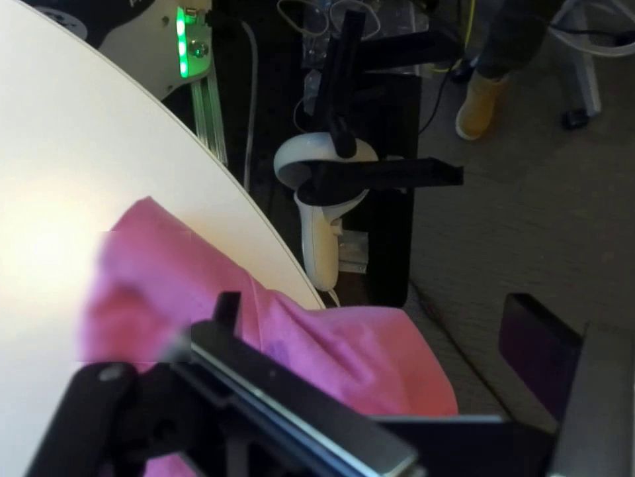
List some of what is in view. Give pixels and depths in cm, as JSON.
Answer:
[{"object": "white controller", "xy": [318, 246], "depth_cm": 44.4}, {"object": "dark floor", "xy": [551, 246], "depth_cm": 146.0}]

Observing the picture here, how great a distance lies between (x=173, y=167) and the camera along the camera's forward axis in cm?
25.7

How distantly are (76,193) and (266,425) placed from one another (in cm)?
20.5

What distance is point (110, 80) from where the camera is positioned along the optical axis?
25.9 cm

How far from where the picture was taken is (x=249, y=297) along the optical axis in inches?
8.77

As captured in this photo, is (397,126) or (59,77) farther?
(397,126)

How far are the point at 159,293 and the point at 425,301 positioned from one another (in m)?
1.21

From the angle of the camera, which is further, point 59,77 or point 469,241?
point 469,241

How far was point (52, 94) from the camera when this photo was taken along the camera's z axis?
0.25 meters

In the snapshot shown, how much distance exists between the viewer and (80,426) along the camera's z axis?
0.08m

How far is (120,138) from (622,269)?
5.179 feet

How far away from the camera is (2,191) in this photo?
23.7 centimetres

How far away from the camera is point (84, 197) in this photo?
0.24m

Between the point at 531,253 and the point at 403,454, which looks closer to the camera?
the point at 403,454

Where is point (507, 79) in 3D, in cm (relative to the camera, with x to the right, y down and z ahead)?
(50.1, -42.3, 133.3)

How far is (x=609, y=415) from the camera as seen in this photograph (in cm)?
9.0

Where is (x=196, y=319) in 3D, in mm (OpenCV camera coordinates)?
(-57, 38, 225)

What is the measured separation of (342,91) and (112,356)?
0.27 m
